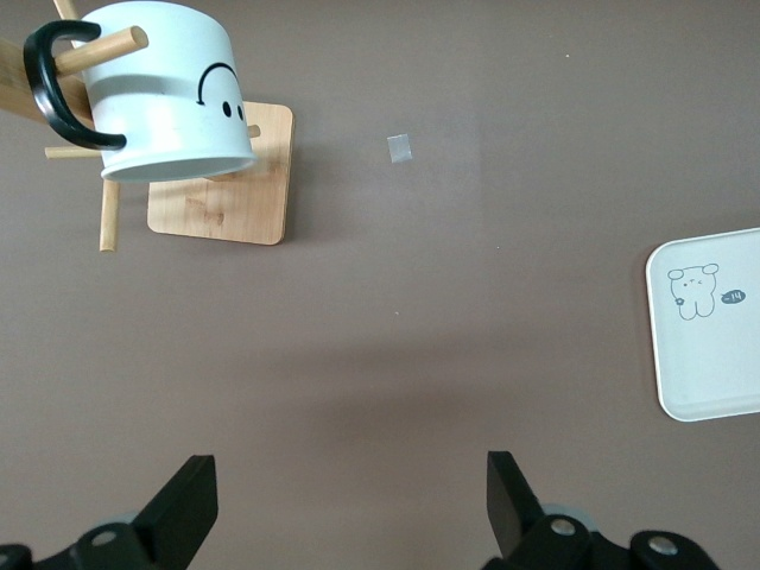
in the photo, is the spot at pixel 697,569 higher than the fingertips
no

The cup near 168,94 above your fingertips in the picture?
yes

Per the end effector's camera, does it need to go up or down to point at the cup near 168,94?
up

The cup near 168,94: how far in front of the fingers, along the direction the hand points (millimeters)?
105

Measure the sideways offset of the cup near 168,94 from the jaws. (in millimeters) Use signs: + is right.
-110

